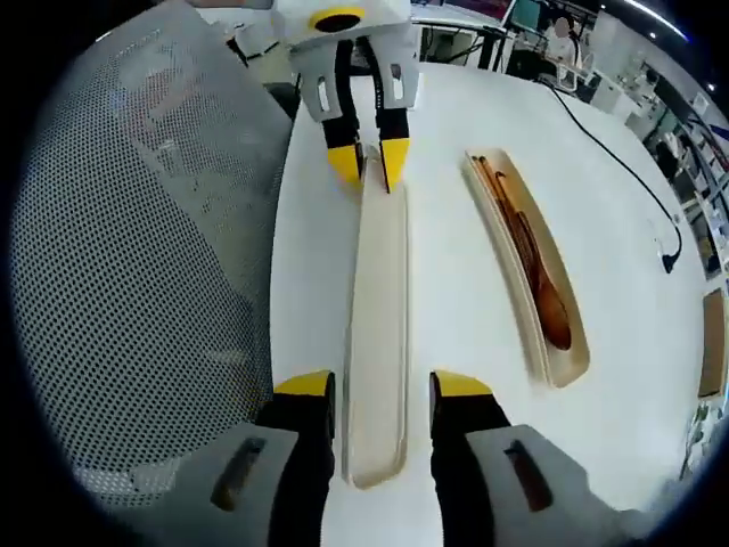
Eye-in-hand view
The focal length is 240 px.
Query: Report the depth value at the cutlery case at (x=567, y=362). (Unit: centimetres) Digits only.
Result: 13.7
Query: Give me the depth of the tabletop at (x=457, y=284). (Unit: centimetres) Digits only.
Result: 17.8
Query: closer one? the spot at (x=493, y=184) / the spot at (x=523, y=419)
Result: spot at (x=523, y=419)
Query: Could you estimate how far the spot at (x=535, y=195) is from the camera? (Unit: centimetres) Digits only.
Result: 22.2
